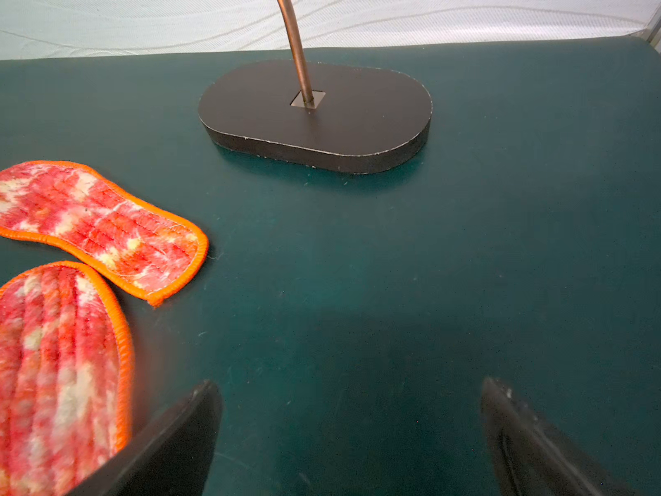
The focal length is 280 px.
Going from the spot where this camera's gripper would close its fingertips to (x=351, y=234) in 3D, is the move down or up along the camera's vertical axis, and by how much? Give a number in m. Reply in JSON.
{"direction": "up", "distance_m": 0.058}

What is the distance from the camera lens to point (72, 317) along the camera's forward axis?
175 millimetres

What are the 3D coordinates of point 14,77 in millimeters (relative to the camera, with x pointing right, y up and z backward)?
(-432, 218, -397)

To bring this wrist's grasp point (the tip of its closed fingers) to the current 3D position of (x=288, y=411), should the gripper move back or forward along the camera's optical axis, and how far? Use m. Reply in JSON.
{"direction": "forward", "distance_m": 0.049}

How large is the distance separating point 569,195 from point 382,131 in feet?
0.481

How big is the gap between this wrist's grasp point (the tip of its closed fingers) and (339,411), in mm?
54

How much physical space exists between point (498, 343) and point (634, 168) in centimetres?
18.8

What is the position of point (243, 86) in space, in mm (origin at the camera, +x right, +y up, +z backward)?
(-90, 157, -290)

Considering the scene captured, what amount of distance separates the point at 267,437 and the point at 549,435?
12.1 cm

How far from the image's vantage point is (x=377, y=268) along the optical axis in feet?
0.599

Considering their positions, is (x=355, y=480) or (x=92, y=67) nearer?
(x=355, y=480)

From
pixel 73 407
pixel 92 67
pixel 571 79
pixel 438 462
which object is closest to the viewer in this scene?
pixel 438 462

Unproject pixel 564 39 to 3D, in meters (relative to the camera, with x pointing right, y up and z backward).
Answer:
(0.284, 0.237, -0.318)

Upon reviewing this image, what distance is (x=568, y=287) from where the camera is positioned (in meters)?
0.162

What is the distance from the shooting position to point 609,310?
15.2cm

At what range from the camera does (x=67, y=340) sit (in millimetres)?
167

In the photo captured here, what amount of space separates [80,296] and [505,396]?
0.232 m

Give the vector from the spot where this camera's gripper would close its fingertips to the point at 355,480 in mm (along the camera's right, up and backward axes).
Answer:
(6, -49, -31)

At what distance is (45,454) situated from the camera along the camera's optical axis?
13.8 centimetres

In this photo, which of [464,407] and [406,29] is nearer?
[464,407]

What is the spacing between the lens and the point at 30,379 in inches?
6.26

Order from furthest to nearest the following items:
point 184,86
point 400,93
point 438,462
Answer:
point 184,86, point 400,93, point 438,462

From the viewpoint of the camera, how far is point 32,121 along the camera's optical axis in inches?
12.93

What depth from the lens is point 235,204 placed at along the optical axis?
8.89 inches

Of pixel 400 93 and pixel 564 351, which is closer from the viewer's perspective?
pixel 564 351

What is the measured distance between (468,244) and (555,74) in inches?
9.62

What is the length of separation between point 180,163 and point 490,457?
0.298m
